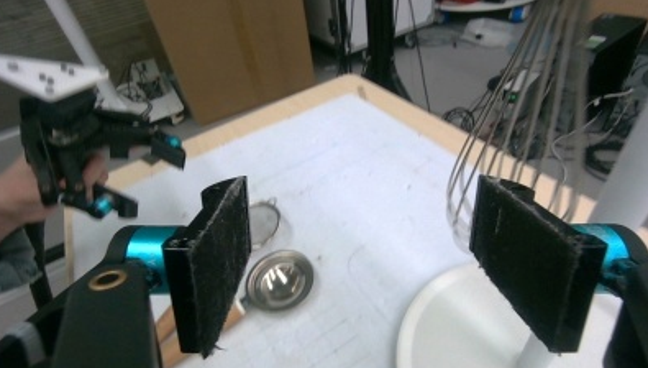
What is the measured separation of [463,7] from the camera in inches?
95.28

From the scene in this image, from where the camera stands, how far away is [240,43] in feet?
5.938

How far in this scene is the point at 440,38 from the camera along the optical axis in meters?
2.435

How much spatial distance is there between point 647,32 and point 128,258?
193.1 centimetres

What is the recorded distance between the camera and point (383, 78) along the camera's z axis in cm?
149.2

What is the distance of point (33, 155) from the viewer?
12.12 inches

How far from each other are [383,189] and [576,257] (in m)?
0.406

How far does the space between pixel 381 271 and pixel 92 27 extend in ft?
7.795

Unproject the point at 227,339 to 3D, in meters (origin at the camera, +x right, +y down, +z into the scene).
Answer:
(-0.094, 0.151, 0.345)

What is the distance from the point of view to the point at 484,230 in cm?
9.8

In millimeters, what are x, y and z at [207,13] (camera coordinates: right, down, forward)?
(-546, -796, 1670)

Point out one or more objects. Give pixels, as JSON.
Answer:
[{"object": "whisk", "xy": [509, 114]}]

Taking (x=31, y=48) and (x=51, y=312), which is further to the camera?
(x=31, y=48)

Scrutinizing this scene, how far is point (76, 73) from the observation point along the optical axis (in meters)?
0.303

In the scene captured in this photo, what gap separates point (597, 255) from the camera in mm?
65

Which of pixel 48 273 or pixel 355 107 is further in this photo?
pixel 48 273

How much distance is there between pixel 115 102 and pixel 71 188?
2002 mm
